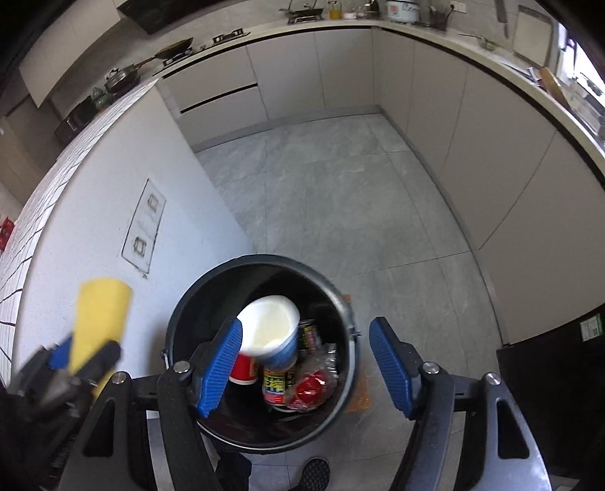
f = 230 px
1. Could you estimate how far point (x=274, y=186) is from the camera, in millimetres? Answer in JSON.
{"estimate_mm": 1263}
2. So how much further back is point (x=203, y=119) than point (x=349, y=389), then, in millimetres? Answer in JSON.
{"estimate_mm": 1181}
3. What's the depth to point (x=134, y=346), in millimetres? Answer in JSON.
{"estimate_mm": 276}
